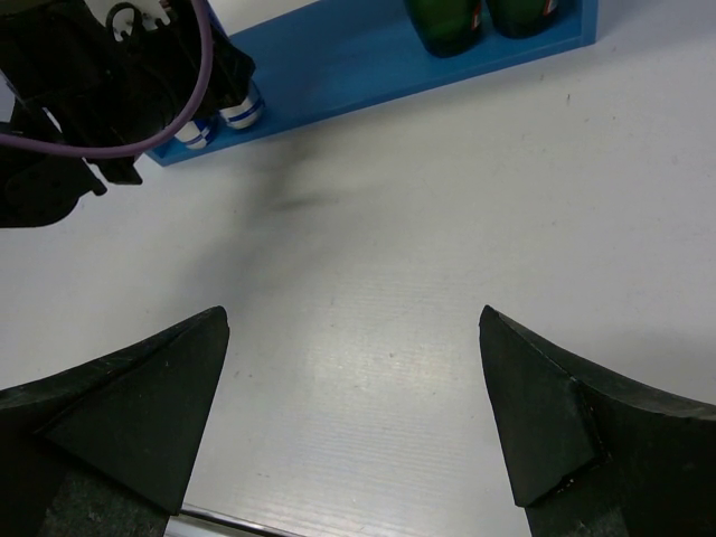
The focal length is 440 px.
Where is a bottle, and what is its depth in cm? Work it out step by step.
Pixel: (445, 25)
Edges: (416, 28), (479, 28)
Apparent size = 479 - 416 = 63 px
Actual size ≈ 6.0 cm
Depth = focal length * actual size / apparent size = 440 * 6.0 / 63 = 41.9 cm
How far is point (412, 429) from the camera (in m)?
0.32
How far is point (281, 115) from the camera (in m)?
0.50
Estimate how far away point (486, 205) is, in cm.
36.7
